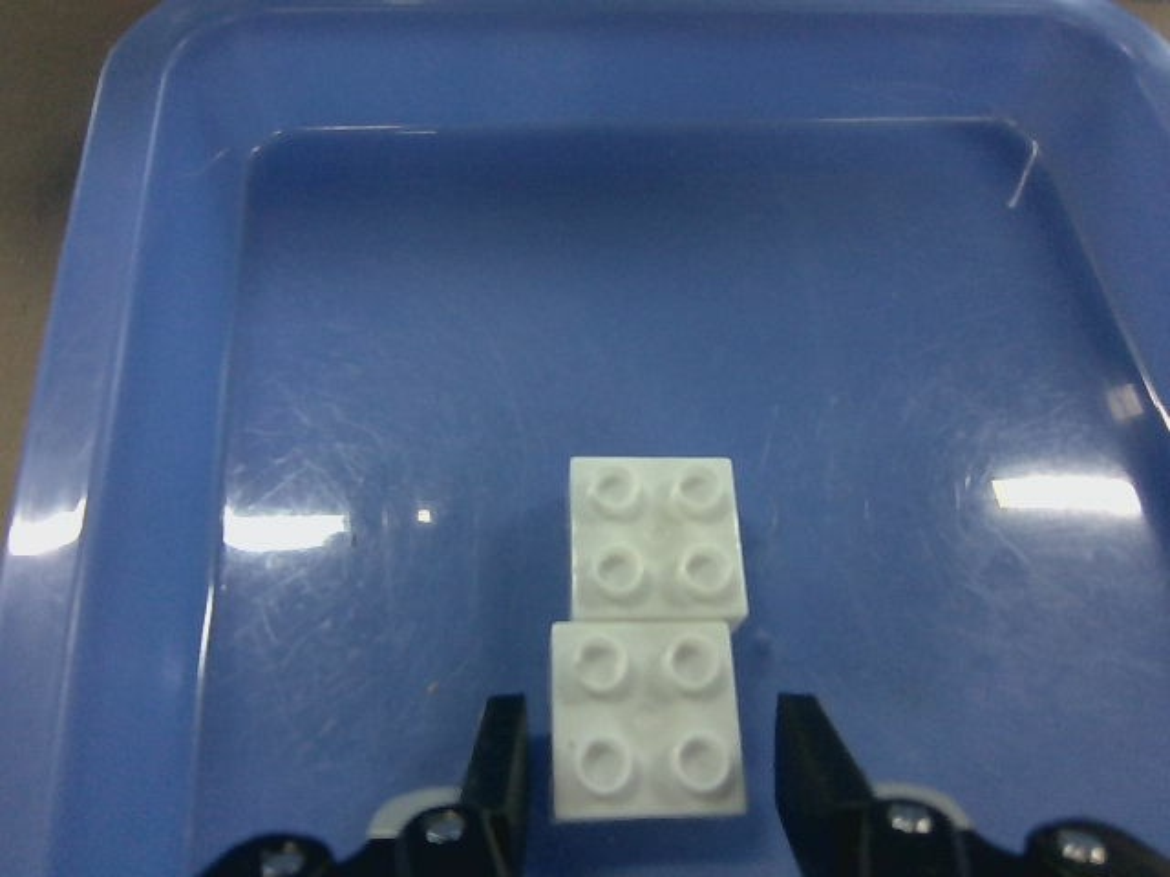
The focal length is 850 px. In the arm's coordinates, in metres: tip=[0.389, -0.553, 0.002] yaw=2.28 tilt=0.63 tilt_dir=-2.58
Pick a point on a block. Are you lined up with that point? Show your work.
Block: at (644, 689)
Going straight down, the gripper lands at: (651, 744)
Offset right in the image ≈ -0.004 m
Offset up in the image ≈ 0.006 m
Image right, in the arm's axes = (cos(yaw), sin(yaw)) = (cos(2.28), sin(2.28)) = (-0.651, 0.759)
Image up, in the arm's axes = (-sin(yaw), cos(yaw)) = (-0.759, -0.651)
Move = offset right · image right + offset up · image up = -0.004 · (-0.651, 0.759) + 0.006 · (-0.759, -0.651) = (-0.002, -0.007) m
Target = tip + move = (0.389, -0.553) + (-0.002, -0.007) = (0.387, -0.560) m
Distance to move = √((-0.002)² + (-0.007)²) = 0.007 m
Lined up (within 0.02 m)? 0.007 < 0.02, so yes
